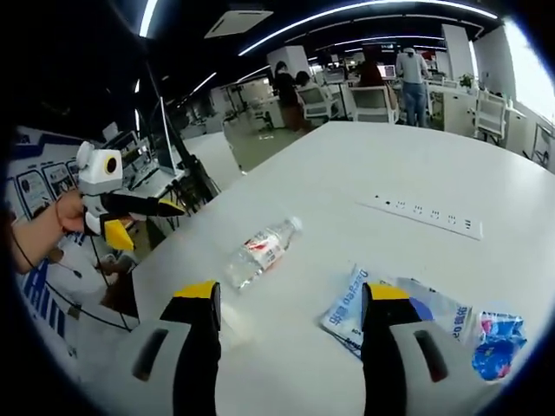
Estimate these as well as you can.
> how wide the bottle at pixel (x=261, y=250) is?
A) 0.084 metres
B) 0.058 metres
B
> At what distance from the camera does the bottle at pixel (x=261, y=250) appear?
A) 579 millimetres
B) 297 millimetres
B
